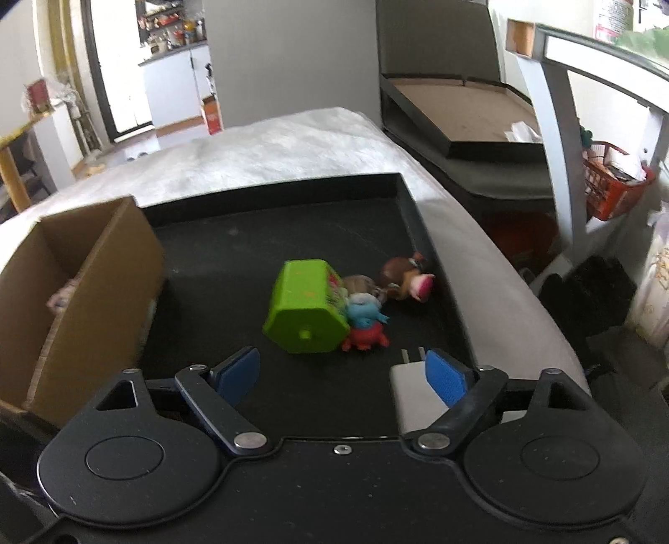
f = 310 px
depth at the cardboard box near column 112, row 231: 16.6 centimetres
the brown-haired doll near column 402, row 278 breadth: 3.7 centimetres
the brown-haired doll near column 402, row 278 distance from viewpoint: 21.3 centimetres
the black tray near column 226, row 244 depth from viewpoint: 27.8 centimetres
